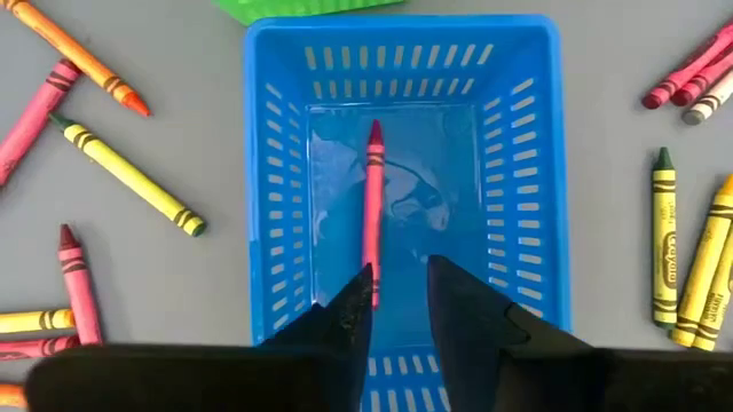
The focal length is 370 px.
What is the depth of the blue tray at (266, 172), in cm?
13.1
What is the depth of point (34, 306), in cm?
18.5
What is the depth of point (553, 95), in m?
0.13
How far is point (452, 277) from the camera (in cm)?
8.9
